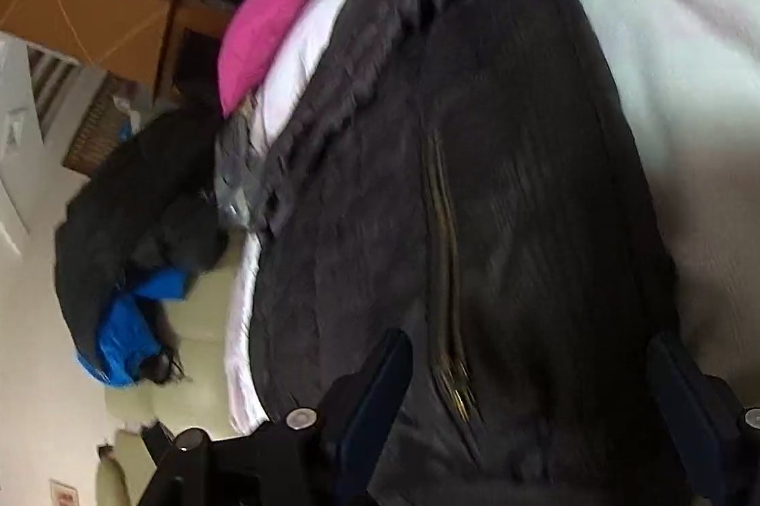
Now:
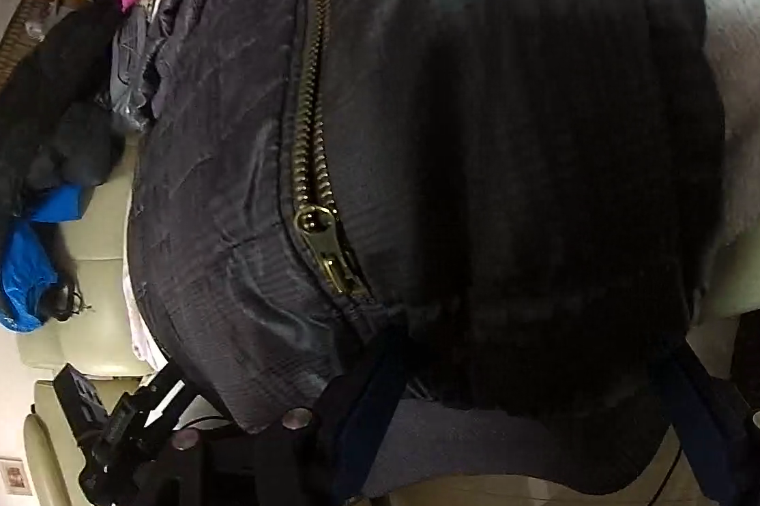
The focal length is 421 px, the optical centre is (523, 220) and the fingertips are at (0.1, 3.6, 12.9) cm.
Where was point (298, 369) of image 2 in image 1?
[424, 458]
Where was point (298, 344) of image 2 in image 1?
[425, 442]
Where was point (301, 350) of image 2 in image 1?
[427, 445]
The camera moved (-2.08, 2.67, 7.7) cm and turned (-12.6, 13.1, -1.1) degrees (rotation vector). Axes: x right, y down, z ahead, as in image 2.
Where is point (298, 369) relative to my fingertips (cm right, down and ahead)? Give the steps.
Same point in image 1: (424, 458)
Lens distortion: too large to triangulate
Depth by eye ~ 11.3 cm
Right of the camera ~ -7.1 cm
Down from the camera ~ 4.7 cm
From the fingertips = (right, down, depth) - fingertips = (-7.1, 4.7, 11.3) - (0.1, 3.6, 12.9) = (-7.2, 1.1, -1.6) cm
Would closing now pinch that exact spot? no
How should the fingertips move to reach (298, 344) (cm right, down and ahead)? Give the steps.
Same point in image 1: (425, 442)
Lens distortion: too large to triangulate
Depth by eye ~ 10.9 cm
Right of the camera ~ -6.7 cm
Down from the camera ~ 3.7 cm
From the fingertips = (right, down, depth) - fingertips = (-6.7, 3.7, 10.9) - (0.1, 3.6, 12.9) = (-6.8, 0.1, -2.0) cm
Would closing now pinch that exact spot? no
